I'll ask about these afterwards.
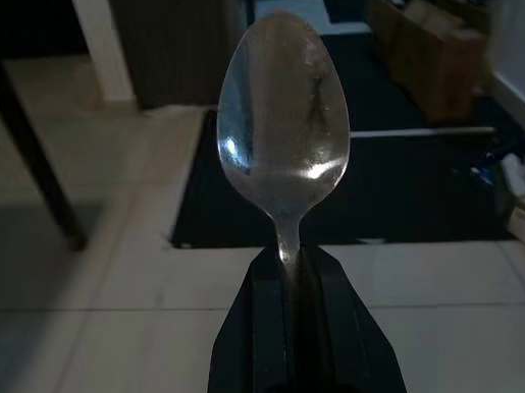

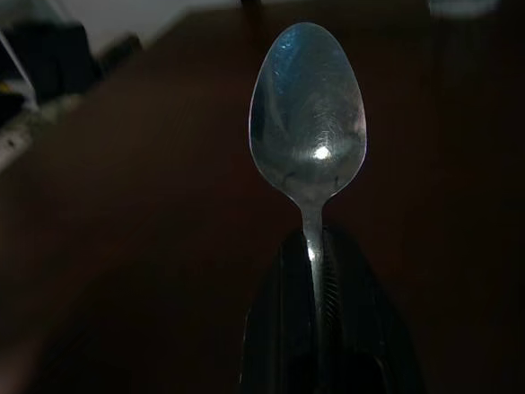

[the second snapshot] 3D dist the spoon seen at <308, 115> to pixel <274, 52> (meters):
0.028
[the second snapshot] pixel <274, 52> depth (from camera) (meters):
0.129
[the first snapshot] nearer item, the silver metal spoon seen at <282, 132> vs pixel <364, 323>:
pixel <364, 323>
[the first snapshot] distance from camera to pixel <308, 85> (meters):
0.120
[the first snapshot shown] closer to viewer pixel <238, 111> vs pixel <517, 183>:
pixel <238, 111>
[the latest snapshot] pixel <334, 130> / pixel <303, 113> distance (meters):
0.012
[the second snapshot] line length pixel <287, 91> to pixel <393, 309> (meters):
0.080
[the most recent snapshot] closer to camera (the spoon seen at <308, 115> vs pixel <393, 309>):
pixel <393, 309>
